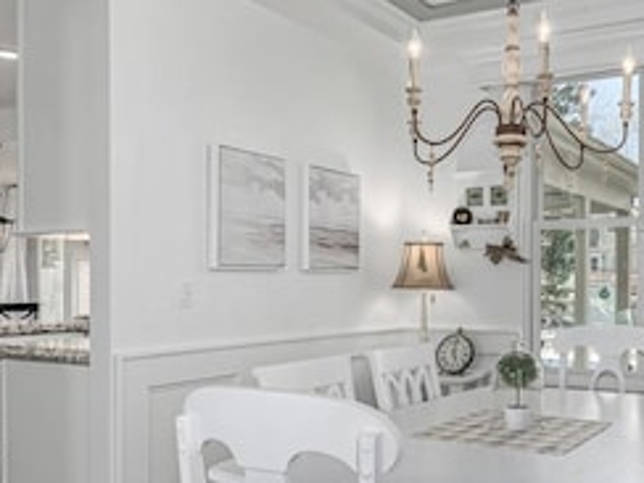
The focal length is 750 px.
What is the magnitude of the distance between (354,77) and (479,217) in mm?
1121

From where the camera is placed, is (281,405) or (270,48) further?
(270,48)

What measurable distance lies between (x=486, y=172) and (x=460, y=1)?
104 cm

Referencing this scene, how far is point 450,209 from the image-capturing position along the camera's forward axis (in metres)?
4.82

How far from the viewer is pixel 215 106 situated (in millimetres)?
3740

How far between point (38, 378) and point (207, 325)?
2.31 feet

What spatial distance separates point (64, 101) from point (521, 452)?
2512 mm

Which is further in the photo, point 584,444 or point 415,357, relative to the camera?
point 415,357

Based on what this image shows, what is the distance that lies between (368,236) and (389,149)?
0.61 meters

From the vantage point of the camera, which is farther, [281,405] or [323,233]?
[323,233]

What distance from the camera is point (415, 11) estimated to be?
4419 millimetres

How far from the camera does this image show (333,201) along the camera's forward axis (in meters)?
4.35

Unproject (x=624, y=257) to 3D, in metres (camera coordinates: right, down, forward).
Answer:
(1.72, 0.08, 4.00)

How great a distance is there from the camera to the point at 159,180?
136 inches

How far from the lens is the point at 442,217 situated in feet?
15.9

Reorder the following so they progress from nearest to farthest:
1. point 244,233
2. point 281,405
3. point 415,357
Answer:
1. point 281,405
2. point 415,357
3. point 244,233

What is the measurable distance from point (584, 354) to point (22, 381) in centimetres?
282

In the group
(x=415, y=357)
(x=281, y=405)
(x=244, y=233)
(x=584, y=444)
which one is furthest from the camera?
(x=244, y=233)

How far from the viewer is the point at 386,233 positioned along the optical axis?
15.7 feet

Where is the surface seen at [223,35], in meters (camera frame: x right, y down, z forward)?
(-0.42, -0.96, 3.80)

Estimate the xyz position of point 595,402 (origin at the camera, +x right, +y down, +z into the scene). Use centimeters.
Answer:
(105, 62, 270)

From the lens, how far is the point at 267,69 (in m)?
4.04

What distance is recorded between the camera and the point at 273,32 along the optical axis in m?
4.08
